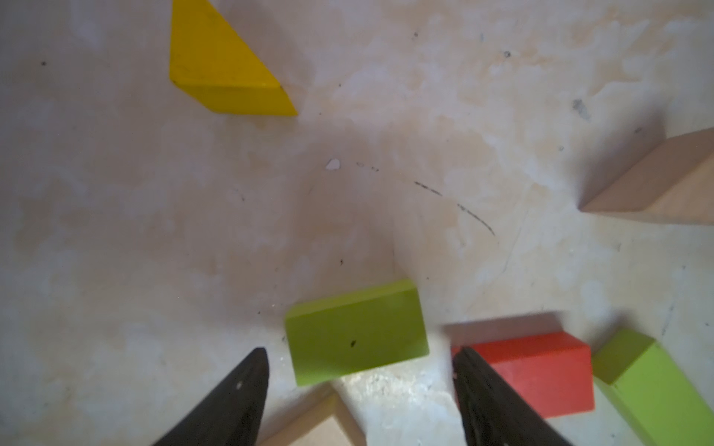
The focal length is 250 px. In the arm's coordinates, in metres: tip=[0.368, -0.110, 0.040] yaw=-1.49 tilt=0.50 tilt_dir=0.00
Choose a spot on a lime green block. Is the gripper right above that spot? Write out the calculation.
Lime green block: at (357, 333)
Spot straight below the gripper: (359, 348)
Offset right in the picture ≈ -0.001 m
Offset up in the picture ≈ 0.006 m
Picture right, in the arm's axes = (cos(yaw), sin(yaw)) = (cos(-1.49), sin(-1.49)) = (0.081, -0.997)
Picture up, in the arm's axes = (-sin(yaw), cos(yaw)) = (0.997, 0.081)
Move = offset right * picture right + offset up * picture up = -0.001 * (0.081, -0.997) + 0.006 * (0.997, 0.081) = (0.006, 0.001) m
Goal = tip + move = (0.368, -0.110) + (0.006, 0.001) = (0.374, -0.109) m
Length of the move = sqrt(0.006^2 + 0.001^2) = 0.006 m
Lined up (within 0.02 m)? 0.006 < 0.02, so yes
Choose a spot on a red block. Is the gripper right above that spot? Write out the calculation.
Red block: at (541, 371)
Spot straight below the gripper: (359, 348)
Offset right in the picture ≈ 0.083 m
Offset up in the picture ≈ -0.014 m
Picture right, in the arm's axes = (cos(yaw), sin(yaw)) = (cos(-1.49), sin(-1.49)) = (0.081, -0.997)
Picture up, in the arm's axes = (-sin(yaw), cos(yaw)) = (0.997, 0.081)
Move = offset right * picture right + offset up * picture up = 0.083 * (0.081, -0.997) + (-0.014) * (0.997, 0.081) = (-0.007, -0.084) m
Goal = tip + move = (0.368, -0.110) + (-0.007, -0.084) = (0.361, -0.194) m
Length of the move = sqrt((-0.007)^2 + (-0.084)^2) = 0.084 m
Lined up (within 0.02 m)? 0.084 >= 0.02, so no
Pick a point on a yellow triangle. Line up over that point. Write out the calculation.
Yellow triangle: at (220, 65)
Spot straight below the gripper: (359, 348)
Offset right in the picture ≈ -0.053 m
Offset up in the picture ≈ 0.105 m
Picture right, in the arm's axes = (cos(yaw), sin(yaw)) = (cos(-1.49), sin(-1.49)) = (0.081, -0.997)
Picture up, in the arm's axes = (-sin(yaw), cos(yaw)) = (0.997, 0.081)
Move = offset right * picture right + offset up * picture up = -0.053 * (0.081, -0.997) + 0.105 * (0.997, 0.081) = (0.100, 0.061) m
Goal = tip + move = (0.368, -0.110) + (0.100, 0.061) = (0.468, -0.049) m
Length of the move = sqrt(0.100^2 + 0.061^2) = 0.117 m
Already lined up (within 0.02 m)? 0.117 >= 0.02, so no
